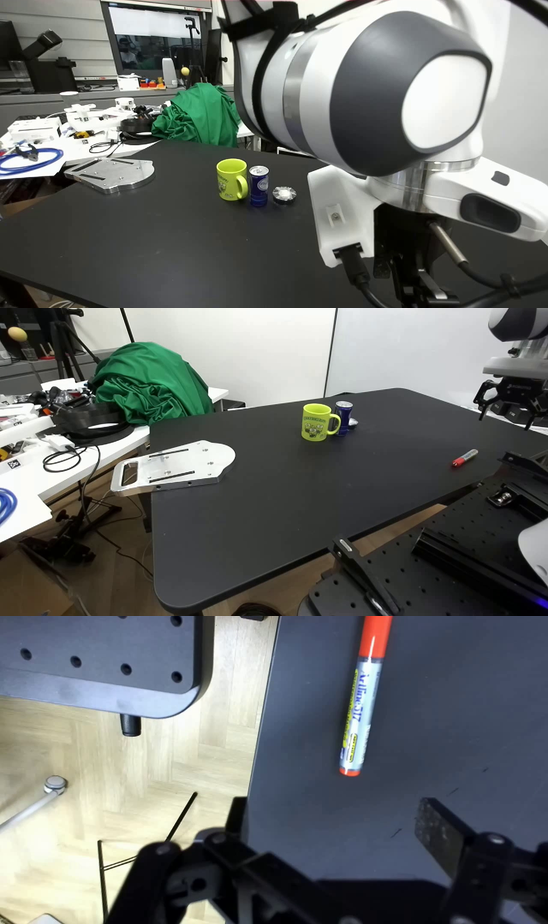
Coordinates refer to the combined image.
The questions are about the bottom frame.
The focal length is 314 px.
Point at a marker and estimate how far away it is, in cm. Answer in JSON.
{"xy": [362, 716], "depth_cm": 23.8}
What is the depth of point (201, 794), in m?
1.176
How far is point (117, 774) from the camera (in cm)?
116.0
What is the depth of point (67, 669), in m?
0.187
